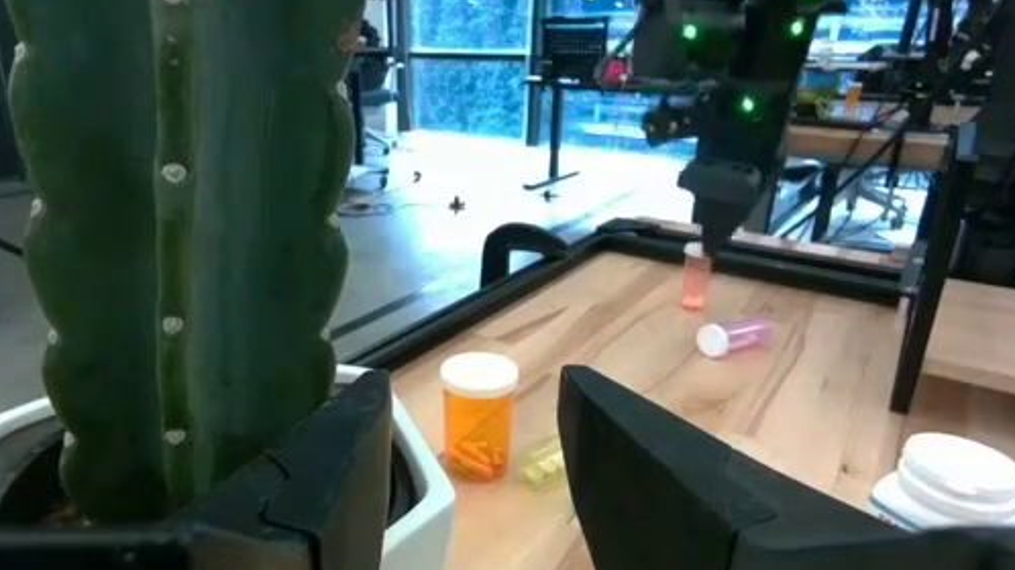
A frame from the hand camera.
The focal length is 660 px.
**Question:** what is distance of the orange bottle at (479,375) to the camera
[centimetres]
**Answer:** About 38.1 centimetres.

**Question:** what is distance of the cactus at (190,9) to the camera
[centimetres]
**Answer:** About 10.9 centimetres.

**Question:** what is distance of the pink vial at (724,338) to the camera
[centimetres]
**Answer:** About 54.6 centimetres.

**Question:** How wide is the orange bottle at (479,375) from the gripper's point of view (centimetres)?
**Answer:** About 3.9 centimetres.

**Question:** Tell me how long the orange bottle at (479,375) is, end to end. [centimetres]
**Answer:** About 7.6 centimetres.

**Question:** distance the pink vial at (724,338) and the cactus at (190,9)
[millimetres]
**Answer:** About 535 millimetres.

